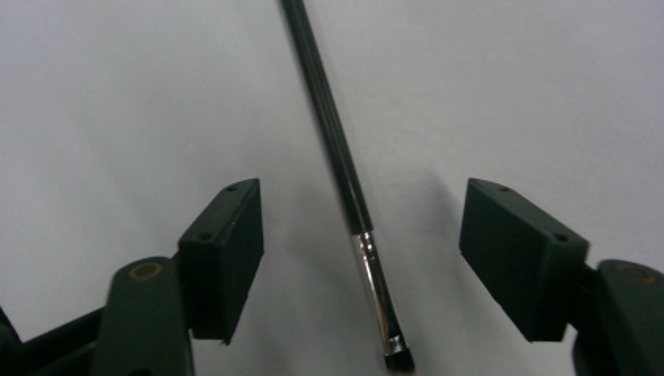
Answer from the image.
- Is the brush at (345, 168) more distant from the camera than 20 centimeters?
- Nope.
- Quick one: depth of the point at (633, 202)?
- Depth: 11.4 centimeters.
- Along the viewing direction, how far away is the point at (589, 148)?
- About 11.4 centimeters.
